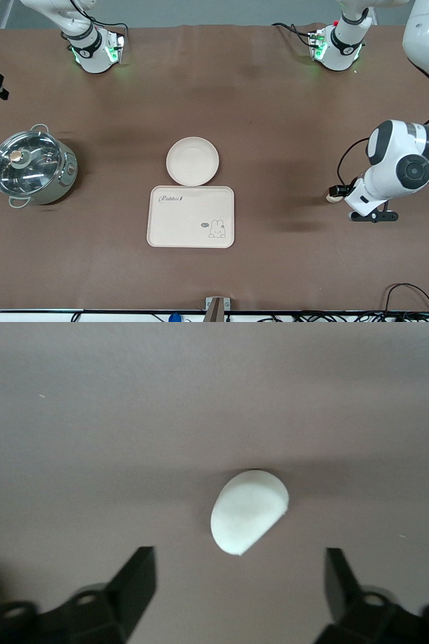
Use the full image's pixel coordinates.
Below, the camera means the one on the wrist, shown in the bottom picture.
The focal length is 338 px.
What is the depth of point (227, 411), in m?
0.257
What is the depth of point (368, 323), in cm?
23.5
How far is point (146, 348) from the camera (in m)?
0.248
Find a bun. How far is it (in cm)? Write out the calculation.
Location: (247, 512)
Opposite edges: (214, 540), (277, 477)
Apparent size = sqrt((277 - 214)^2 + (540 - 477)^2) = 89 px
Physical size ≈ 6.5 cm
Distance = focal length * physical size / apparent size = 338 * 6.5 / 89 = 24.7 cm
